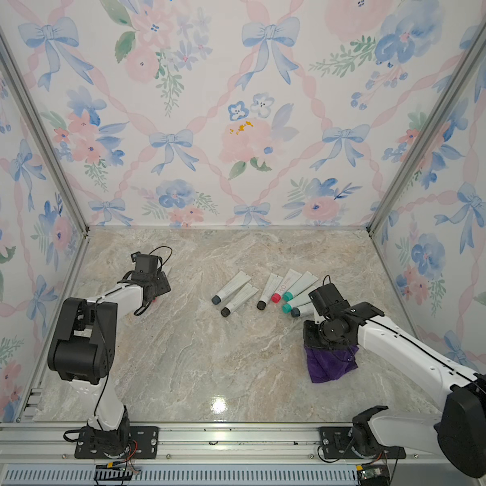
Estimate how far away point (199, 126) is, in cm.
95.2
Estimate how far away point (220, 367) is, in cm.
87.7
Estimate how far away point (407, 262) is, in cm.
106.3
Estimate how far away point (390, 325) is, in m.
0.56
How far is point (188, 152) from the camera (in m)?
1.01
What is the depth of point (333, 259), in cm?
113.3
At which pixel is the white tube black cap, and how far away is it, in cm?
(262, 303), 98.7 cm
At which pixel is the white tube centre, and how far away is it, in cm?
(242, 278), 107.5 cm
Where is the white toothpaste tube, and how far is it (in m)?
(307, 278), 1.071 m
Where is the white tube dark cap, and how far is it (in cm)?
(249, 290), 103.5 cm
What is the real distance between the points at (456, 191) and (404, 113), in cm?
27.7
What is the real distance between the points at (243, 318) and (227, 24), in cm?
81.2
